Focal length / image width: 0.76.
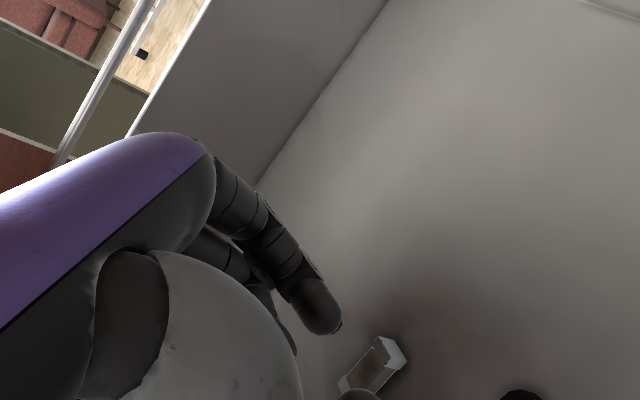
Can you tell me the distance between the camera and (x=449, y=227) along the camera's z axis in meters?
0.287

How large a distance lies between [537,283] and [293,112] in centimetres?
28.1

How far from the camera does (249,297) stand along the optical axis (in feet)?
0.476

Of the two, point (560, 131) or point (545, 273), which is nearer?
point (545, 273)

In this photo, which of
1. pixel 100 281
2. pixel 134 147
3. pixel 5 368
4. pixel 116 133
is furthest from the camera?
pixel 116 133

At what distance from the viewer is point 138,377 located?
0.120 meters

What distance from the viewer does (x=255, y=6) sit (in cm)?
38.9

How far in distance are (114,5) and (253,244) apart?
15.177 feet

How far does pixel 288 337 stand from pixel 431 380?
8.0 cm

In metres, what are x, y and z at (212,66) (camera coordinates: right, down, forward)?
(-0.089, -0.111, 0.404)

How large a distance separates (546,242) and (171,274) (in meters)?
0.187

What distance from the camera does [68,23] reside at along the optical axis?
3.543 meters

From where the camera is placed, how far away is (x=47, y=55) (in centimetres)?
148.2

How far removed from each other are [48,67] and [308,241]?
145.8 centimetres

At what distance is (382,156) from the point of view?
13.98 inches

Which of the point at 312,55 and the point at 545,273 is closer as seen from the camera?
the point at 545,273

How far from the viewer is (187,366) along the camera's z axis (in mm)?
123

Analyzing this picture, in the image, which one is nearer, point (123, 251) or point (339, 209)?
point (123, 251)

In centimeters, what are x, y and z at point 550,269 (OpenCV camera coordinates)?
(11.0, 3.3, 23.3)

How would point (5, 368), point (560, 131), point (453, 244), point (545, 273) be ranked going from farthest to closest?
point (453, 244), point (560, 131), point (545, 273), point (5, 368)

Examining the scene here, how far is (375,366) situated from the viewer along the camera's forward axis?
0.273 metres

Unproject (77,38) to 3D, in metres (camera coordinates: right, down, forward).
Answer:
(-1.814, -1.208, 3.642)

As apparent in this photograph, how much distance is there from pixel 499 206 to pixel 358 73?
7.83 inches
